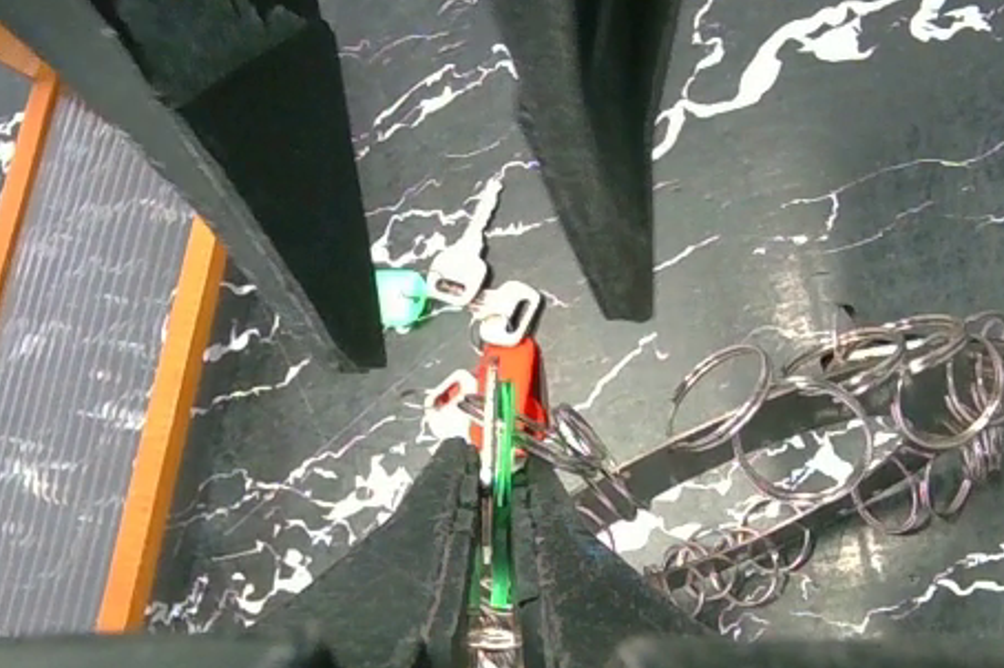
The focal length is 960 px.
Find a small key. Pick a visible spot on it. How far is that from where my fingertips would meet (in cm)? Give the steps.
Where the fingertips would meet: at (495, 461), depth ≈ 14.9 cm
Small key: at (461, 270), depth ≈ 36.9 cm
Forward = object depth − fingertip depth = 36.9 − 14.9 = 22.0 cm
Right of the fingertips ≈ -1.7 cm
Down from the fingertips ≈ -4.7 cm
Total distance = √(forward² + right² + down²) = √(22.0² + (-1.7)² + (-4.7)²) = 22.6 cm
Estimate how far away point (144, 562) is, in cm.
38.9
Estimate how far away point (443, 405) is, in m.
0.357
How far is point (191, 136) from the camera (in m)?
0.132
